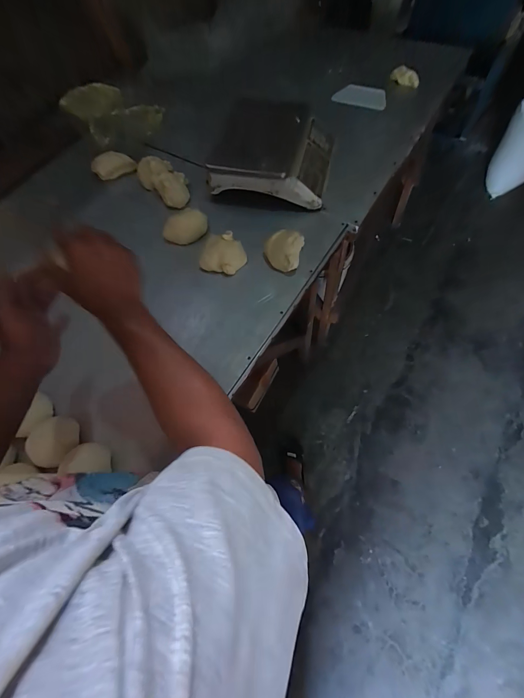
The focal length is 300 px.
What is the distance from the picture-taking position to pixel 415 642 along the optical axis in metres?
1.028

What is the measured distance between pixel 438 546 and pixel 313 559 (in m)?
0.490

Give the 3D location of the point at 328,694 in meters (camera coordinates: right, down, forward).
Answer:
(0.229, 1.179, 0.990)

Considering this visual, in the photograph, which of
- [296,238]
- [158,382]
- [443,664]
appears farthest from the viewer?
[443,664]

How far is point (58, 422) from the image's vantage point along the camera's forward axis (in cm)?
64.7

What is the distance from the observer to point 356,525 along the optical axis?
3.878 ft

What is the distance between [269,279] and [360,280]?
3.851 feet

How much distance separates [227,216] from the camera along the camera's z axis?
3.139ft

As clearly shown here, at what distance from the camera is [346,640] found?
1041 millimetres

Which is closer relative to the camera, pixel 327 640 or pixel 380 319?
pixel 327 640

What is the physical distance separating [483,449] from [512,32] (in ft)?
7.626

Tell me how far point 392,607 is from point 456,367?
3.520ft

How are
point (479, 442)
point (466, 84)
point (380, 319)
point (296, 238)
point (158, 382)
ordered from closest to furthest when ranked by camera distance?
point (158, 382)
point (296, 238)
point (479, 442)
point (380, 319)
point (466, 84)

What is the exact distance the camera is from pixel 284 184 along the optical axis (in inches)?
31.94

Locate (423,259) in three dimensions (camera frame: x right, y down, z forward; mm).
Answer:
(934, -521, 1733)

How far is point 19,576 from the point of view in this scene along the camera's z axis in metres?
0.125

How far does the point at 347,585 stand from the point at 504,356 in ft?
4.281

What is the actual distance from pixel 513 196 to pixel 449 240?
752 mm

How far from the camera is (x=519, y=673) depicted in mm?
992

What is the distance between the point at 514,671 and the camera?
99.7cm

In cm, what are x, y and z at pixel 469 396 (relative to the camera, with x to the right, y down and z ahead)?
(99.5, 22.8, 140.9)

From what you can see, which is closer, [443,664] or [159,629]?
[159,629]

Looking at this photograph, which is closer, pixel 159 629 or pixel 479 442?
pixel 159 629
